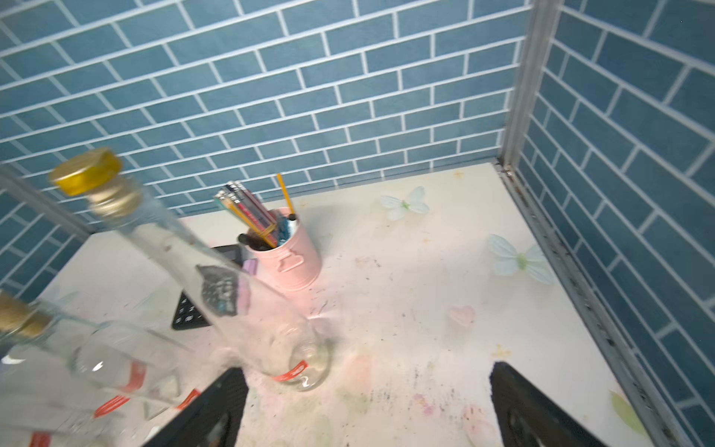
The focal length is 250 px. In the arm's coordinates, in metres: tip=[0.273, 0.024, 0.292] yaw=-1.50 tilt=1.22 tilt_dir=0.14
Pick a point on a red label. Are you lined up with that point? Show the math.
Red label: pixel (294, 373)
Going straight down, the gripper lands: below the picture
Gap right in the picture ≈ -0.124 m
Gap up in the picture ≈ 0.062 m
Picture right, in the arm's axes = (cos(yaw), sin(yaw)) = (cos(-1.50), sin(-1.50)) = (0.071, -0.997)
Picture up, in the arm's axes = (-sin(yaw), cos(yaw)) = (0.997, 0.071)
Move = gap right * picture right + gap up * picture up = -0.124 * (0.071, -0.997) + 0.062 * (0.997, 0.071) = (0.053, 0.128) m
New position = tip + move = (0.273, 0.024) + (0.053, 0.128) = (0.326, 0.152) m
Distance to move = sqrt(0.053^2 + 0.128^2) = 0.139 m
Lined up (within 0.02 m)? 0.139 >= 0.02, so no
